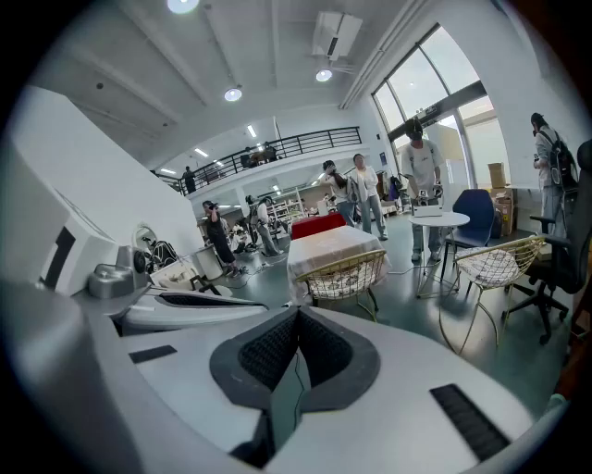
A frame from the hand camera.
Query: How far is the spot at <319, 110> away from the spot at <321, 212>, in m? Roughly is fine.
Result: Around 4.9 m.
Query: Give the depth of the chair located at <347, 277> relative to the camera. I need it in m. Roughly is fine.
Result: Looks like 0.9 m.
